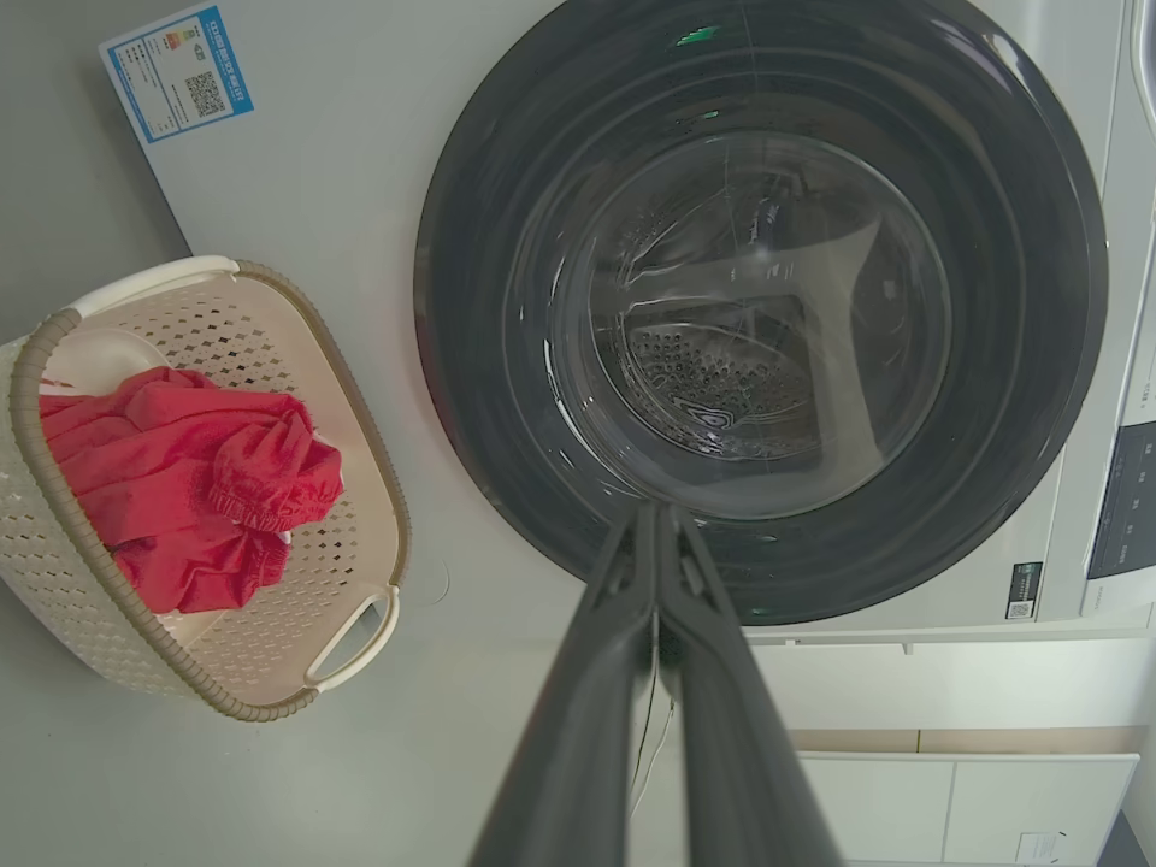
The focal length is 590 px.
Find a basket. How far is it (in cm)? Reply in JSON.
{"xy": [212, 308], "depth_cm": 37.3}
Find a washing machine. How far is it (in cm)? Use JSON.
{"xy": [790, 263], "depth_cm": 43.3}
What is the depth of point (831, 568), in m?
0.478
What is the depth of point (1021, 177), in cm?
33.3
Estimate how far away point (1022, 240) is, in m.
0.346
